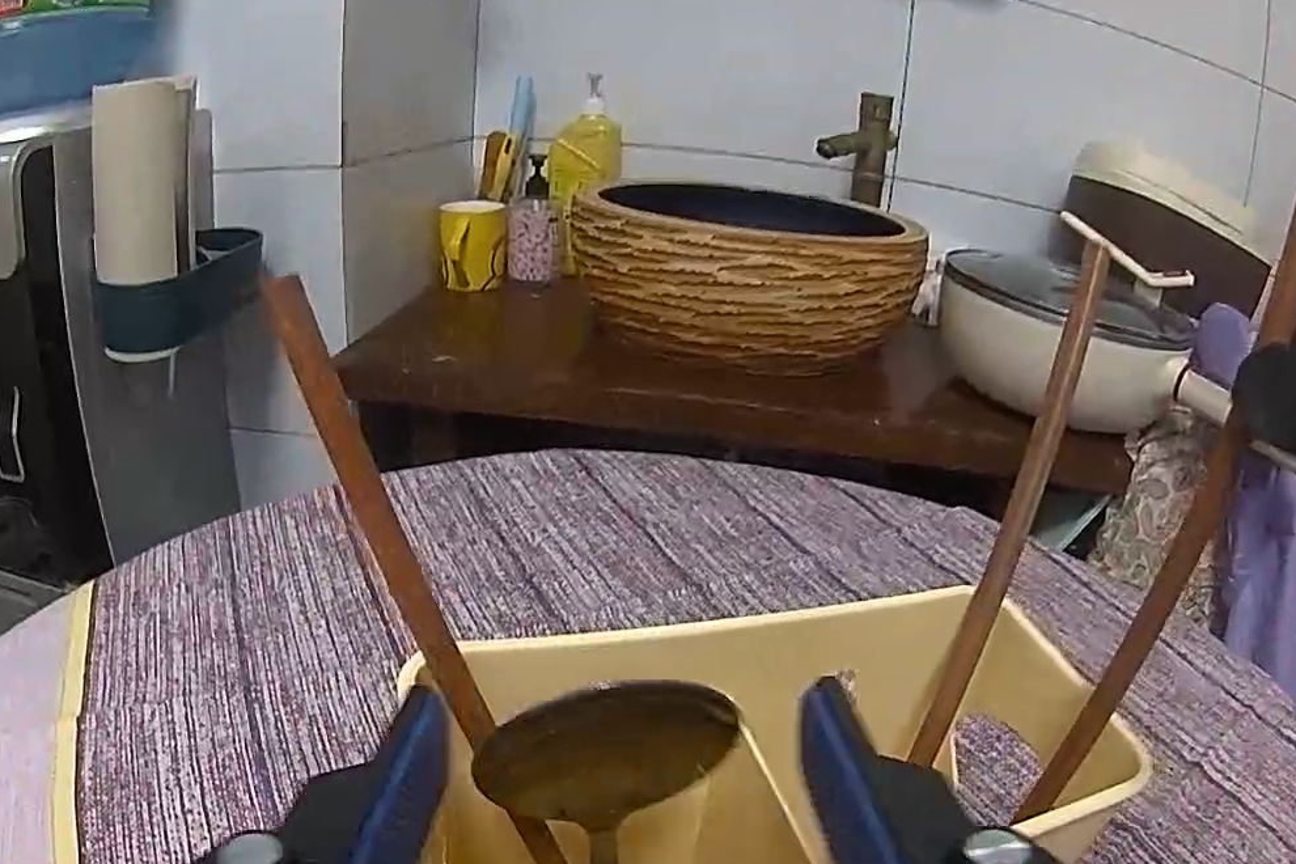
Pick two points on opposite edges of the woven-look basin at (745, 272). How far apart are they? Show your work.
Physical size ≈ 34.9 cm
Opposite edges: (566, 253), (913, 304)
Size in the image = √((913 - 566)² + (304 - 253)²) = 351 px
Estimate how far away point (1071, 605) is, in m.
0.445
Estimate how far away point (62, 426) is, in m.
0.566
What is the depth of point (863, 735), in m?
0.097
